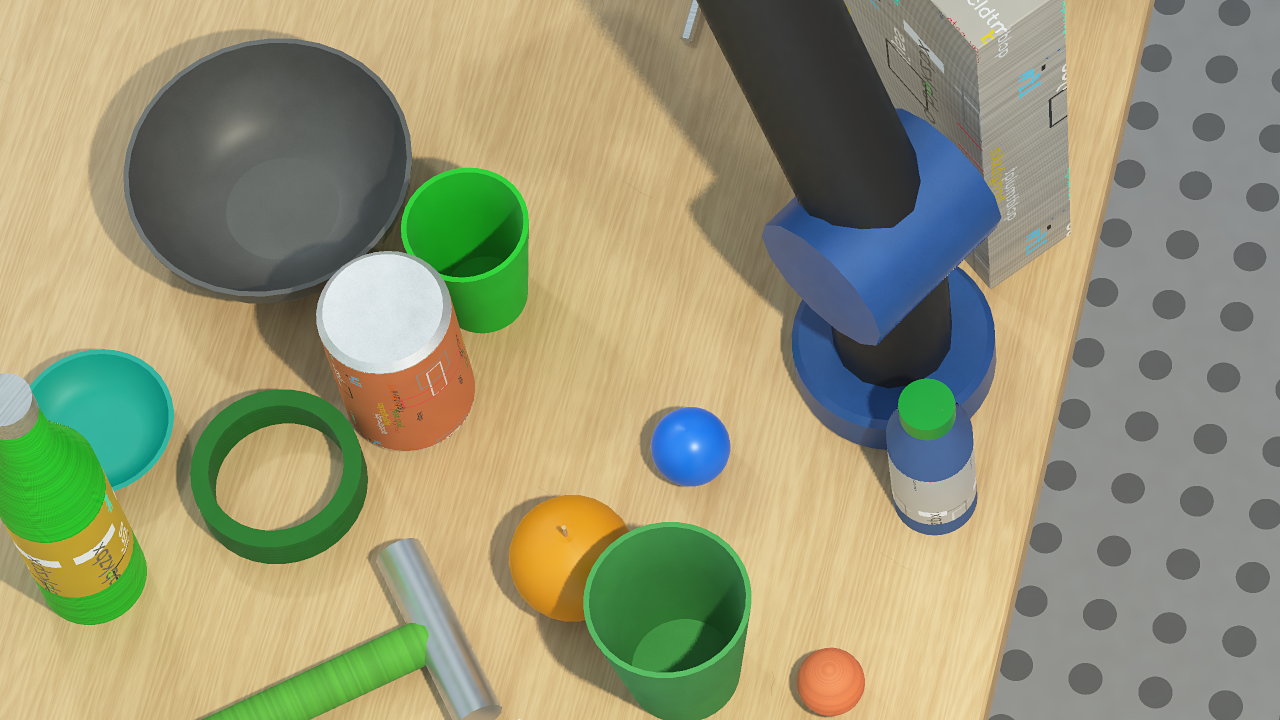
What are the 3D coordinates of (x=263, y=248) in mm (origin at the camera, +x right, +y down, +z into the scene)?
(-215, -64, 2652)

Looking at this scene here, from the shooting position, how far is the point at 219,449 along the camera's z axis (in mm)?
2588

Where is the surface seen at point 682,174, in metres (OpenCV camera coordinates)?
(0.024, -0.106, 2.651)

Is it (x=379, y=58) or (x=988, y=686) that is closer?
(x=988, y=686)

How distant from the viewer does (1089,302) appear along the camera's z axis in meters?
3.63

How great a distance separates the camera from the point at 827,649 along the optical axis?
2.48m

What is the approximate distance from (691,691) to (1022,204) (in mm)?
331

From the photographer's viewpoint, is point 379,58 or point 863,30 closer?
point 863,30

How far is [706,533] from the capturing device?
2444mm

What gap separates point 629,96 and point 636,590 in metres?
0.33

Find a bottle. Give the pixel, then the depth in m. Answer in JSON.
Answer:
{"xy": [64, 514], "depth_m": 2.439}

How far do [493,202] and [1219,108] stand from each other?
1235 mm

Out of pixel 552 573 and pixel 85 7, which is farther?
pixel 85 7

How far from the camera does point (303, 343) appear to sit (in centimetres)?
262.7

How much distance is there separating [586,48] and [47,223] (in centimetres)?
32.8

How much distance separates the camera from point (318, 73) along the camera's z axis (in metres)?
2.66

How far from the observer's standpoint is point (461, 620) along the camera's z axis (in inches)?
100.18

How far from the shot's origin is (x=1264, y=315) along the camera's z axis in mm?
3607
